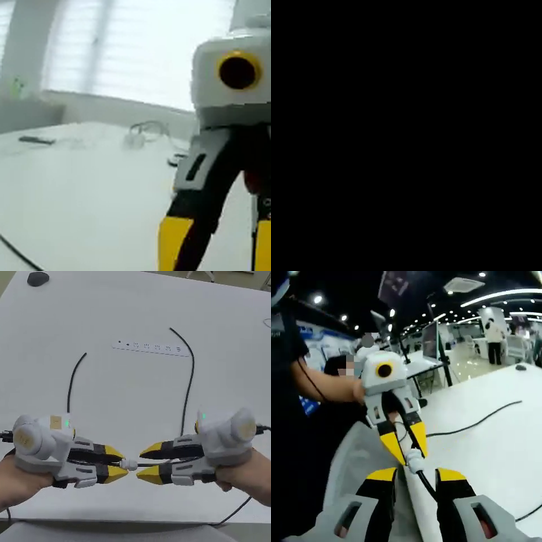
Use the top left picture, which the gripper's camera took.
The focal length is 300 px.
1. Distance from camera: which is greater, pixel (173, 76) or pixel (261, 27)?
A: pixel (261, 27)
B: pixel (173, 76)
B: pixel (173, 76)
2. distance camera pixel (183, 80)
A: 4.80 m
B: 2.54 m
B: 2.54 m
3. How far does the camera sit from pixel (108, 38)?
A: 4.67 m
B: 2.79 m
B: 2.79 m
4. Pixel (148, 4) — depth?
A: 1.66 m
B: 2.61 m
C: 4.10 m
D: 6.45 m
B: 2.61 m
